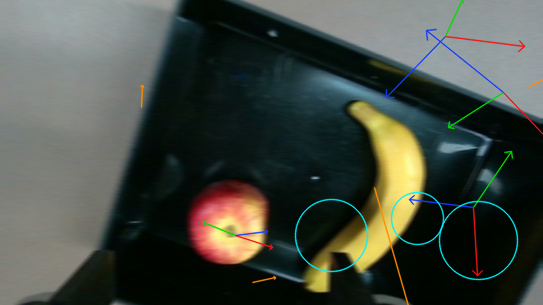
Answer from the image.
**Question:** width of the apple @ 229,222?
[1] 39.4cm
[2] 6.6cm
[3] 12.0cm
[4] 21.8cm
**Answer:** 2

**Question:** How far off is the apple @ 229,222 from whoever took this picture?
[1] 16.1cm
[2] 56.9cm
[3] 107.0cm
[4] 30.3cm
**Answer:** 4

